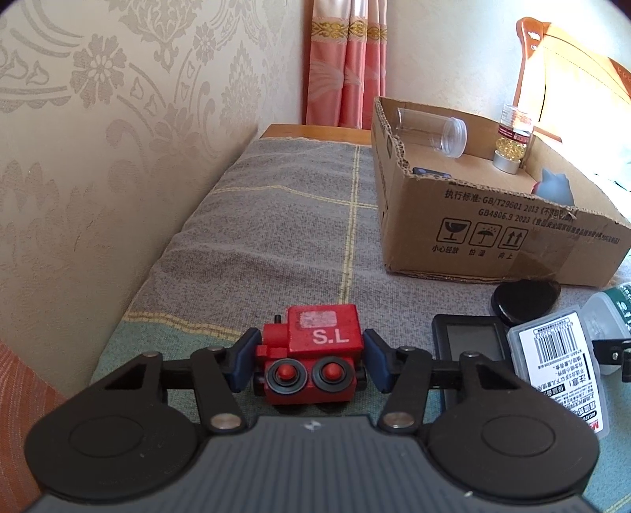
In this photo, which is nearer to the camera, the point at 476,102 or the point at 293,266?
the point at 293,266

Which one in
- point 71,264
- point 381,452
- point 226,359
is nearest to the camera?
point 381,452

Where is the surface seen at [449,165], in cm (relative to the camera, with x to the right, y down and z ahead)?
(16.8, -12.1, 31.6)

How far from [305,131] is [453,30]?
1.19 metres

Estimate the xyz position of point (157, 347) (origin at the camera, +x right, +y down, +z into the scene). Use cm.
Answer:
(-9.2, 4.9, 15.4)

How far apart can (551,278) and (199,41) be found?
0.38 meters

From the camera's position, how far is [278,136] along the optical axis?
1.277 ft

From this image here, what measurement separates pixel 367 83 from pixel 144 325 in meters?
0.99

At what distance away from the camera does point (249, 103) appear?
0.38 metres

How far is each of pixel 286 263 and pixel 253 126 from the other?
308 mm

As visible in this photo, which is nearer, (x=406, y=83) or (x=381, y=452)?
(x=381, y=452)

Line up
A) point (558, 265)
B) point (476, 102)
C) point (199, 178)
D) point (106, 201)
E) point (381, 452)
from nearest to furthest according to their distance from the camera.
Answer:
1. point (381, 452)
2. point (106, 201)
3. point (558, 265)
4. point (199, 178)
5. point (476, 102)

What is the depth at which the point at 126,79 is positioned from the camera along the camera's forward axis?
13.5cm

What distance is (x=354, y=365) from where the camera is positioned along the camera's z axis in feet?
0.43

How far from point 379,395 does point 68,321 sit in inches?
7.01

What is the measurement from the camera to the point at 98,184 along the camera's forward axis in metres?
0.14

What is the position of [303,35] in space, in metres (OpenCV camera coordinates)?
(-0.022, -0.619, 0.618)

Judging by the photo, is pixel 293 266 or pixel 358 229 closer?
pixel 293 266

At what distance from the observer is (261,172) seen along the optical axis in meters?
0.30

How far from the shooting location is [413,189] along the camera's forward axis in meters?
0.15

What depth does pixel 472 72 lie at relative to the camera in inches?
39.90

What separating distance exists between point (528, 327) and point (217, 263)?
0.21 m

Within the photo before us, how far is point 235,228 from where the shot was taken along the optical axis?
0.729 feet
